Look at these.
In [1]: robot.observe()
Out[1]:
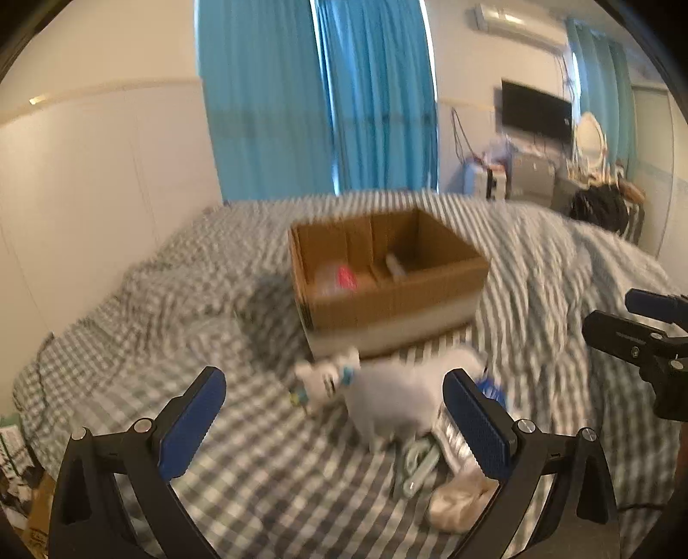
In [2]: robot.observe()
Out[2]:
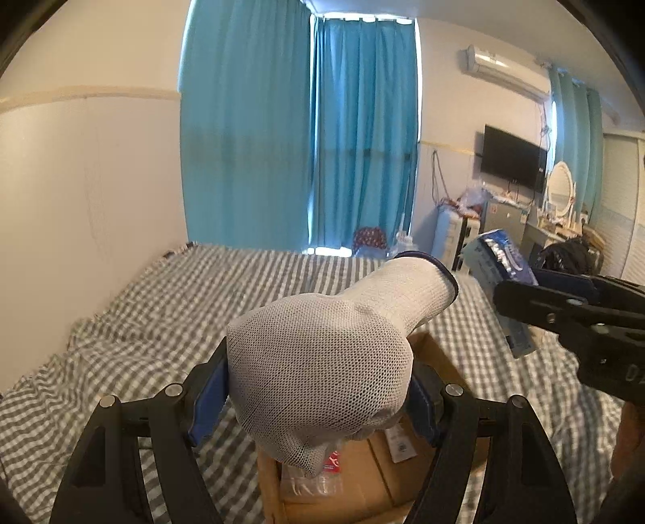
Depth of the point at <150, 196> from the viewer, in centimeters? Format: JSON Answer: {"result_cm": 52.5}
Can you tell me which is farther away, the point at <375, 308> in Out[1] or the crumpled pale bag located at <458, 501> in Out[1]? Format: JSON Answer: {"result": "point at <375, 308> in Out[1]"}
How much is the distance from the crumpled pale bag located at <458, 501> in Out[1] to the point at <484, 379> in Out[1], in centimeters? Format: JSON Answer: {"result_cm": 11.9}
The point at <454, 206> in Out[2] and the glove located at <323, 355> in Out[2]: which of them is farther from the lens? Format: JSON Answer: {"result": "point at <454, 206> in Out[2]"}
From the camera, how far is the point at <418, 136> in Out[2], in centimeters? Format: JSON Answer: {"result_cm": 174.9}
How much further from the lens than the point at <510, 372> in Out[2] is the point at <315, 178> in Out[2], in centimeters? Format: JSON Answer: {"result_cm": 183.0}
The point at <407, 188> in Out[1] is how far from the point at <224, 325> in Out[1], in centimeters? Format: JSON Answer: {"result_cm": 233.1}
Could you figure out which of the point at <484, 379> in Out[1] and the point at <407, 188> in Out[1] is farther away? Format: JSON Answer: {"result": "point at <407, 188> in Out[1]"}
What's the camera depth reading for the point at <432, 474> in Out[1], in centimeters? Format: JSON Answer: {"result_cm": 17.6}
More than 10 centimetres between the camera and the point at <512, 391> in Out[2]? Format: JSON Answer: {"result": true}
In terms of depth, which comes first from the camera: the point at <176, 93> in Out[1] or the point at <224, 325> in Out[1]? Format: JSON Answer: {"result": "point at <224, 325> in Out[1]"}
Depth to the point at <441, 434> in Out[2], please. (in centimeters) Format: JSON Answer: {"result_cm": 5.5}
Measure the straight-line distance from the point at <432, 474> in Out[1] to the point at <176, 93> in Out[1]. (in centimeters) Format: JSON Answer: {"result_cm": 98.8}
